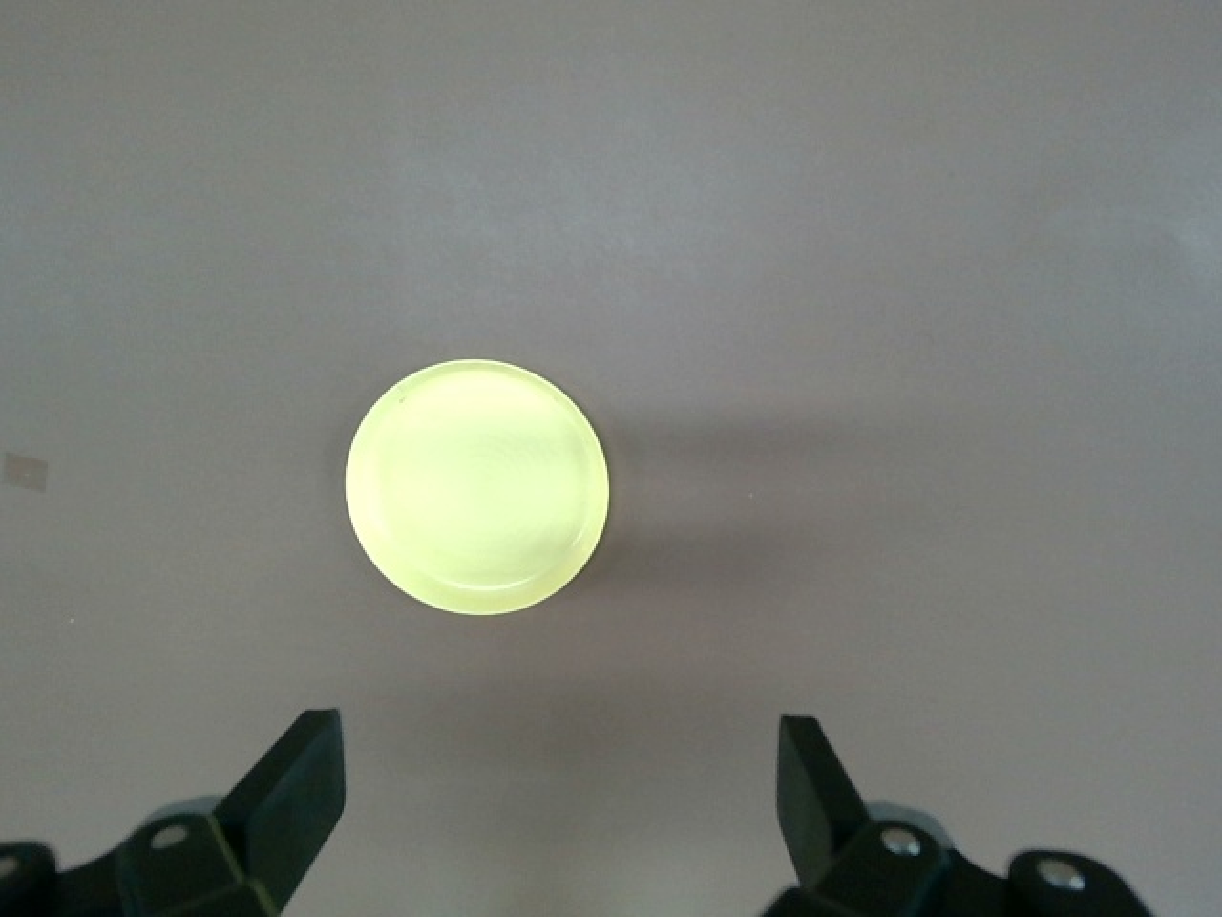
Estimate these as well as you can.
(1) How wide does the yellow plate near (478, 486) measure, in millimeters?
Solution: 186mm
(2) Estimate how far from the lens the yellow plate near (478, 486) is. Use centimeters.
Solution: 54cm
